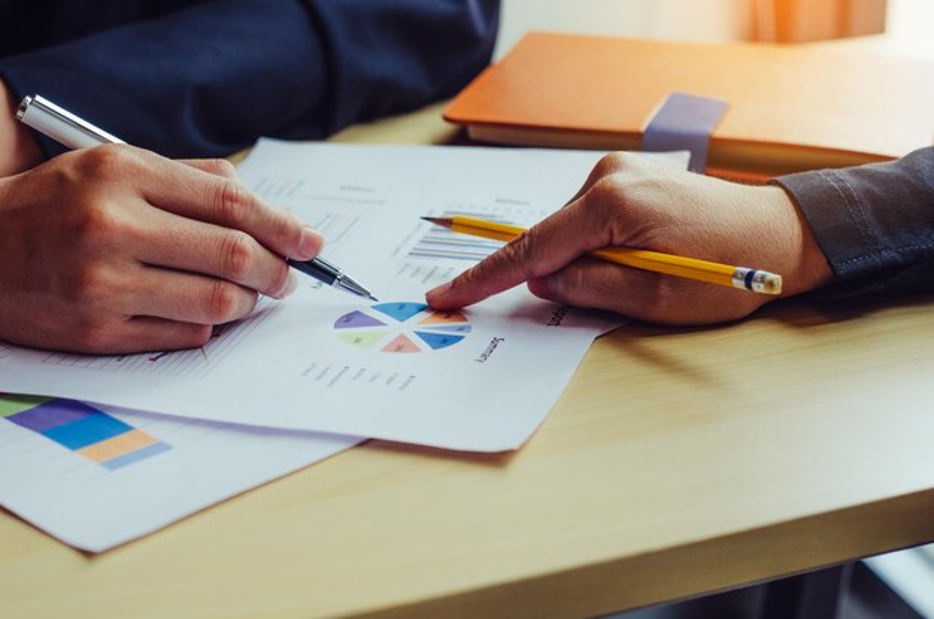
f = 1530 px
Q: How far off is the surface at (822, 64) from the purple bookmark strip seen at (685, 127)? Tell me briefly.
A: Around 13 cm.
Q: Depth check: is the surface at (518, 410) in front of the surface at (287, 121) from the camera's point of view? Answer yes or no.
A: yes
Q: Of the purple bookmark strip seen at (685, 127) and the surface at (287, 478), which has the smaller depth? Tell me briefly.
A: The closer one is the surface at (287, 478).
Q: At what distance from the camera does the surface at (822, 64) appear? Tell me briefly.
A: I'd say 82 cm.
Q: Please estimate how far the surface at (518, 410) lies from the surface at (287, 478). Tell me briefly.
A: I get 8 cm.
